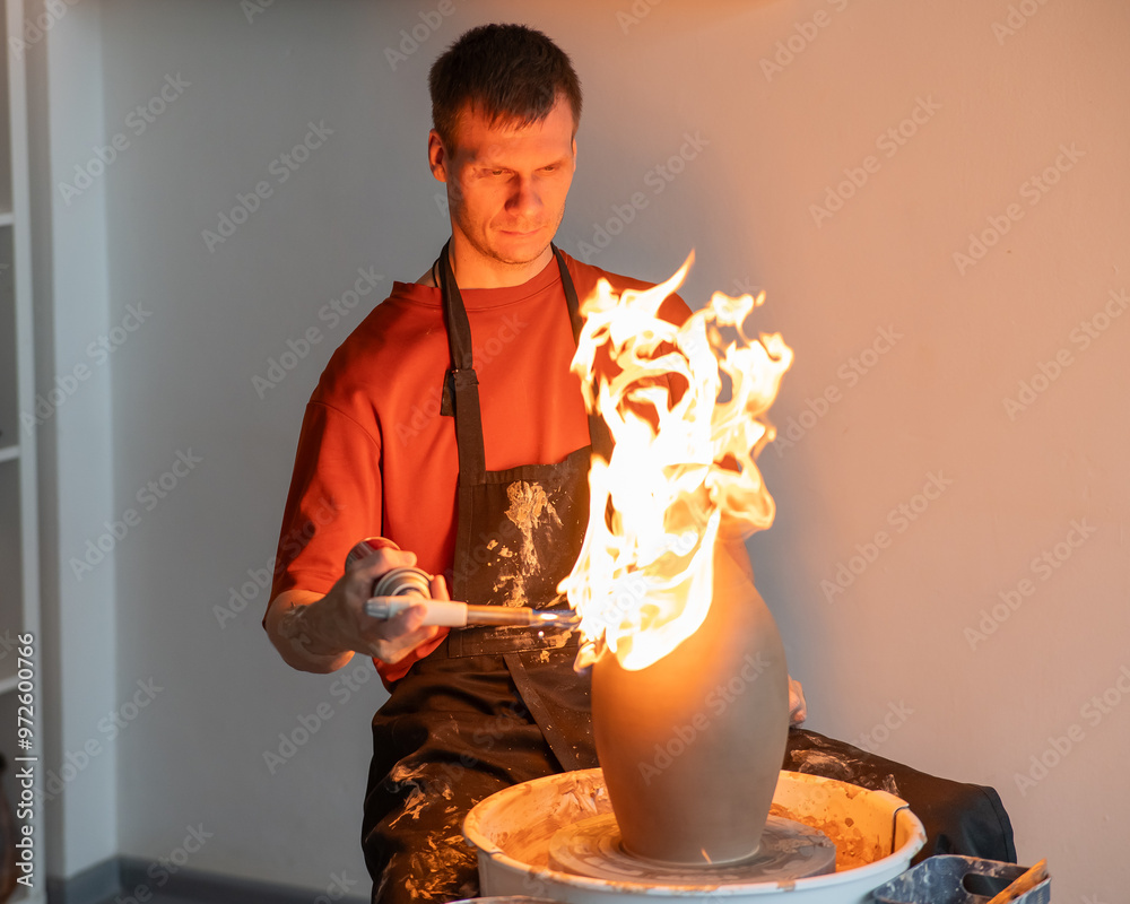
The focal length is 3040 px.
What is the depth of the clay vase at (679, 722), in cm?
232.8
